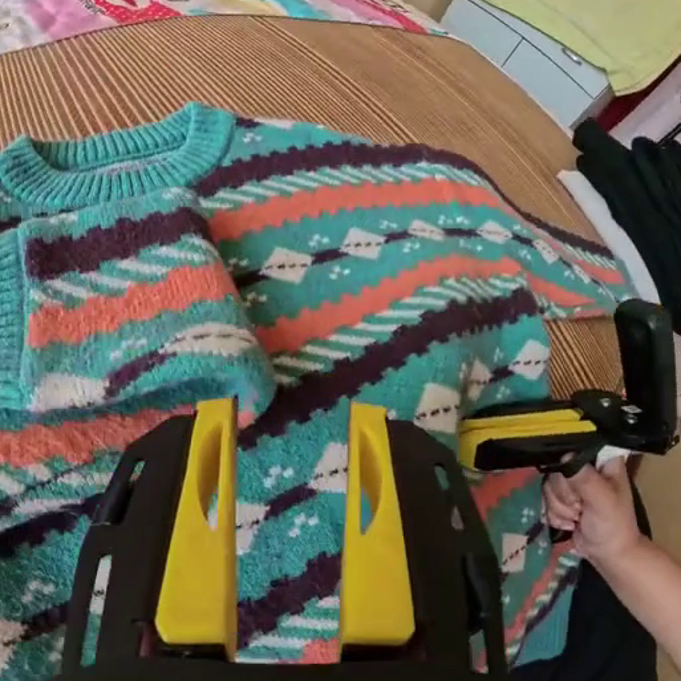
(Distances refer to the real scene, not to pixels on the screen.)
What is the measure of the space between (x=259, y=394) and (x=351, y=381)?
0.248 feet

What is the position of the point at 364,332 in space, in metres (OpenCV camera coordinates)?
(0.018, -0.006, 0.285)

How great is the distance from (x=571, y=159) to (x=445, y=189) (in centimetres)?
62.0

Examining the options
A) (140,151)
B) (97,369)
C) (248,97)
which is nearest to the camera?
(97,369)

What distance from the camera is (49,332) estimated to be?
0.173m

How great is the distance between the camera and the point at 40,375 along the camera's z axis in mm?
161

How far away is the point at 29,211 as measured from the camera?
0.235 m

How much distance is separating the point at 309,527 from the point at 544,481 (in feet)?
0.745

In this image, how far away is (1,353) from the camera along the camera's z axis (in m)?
0.158

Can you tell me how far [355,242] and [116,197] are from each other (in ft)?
0.682

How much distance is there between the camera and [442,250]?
352mm

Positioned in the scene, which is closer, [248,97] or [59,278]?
[59,278]

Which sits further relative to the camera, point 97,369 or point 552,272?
point 552,272

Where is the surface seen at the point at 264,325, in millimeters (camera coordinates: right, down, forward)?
(-54, -11, 267)

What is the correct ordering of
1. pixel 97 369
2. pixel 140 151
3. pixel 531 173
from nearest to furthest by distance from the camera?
pixel 97 369 → pixel 140 151 → pixel 531 173

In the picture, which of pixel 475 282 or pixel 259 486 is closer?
pixel 259 486

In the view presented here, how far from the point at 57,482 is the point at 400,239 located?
12.97 inches

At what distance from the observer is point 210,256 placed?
0.758 feet

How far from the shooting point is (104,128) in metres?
0.326

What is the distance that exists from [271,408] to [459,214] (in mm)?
303

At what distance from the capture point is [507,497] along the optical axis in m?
0.281

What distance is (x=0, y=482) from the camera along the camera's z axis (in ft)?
0.460

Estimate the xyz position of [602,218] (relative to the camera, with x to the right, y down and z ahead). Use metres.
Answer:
(0.528, -0.265, 0.653)
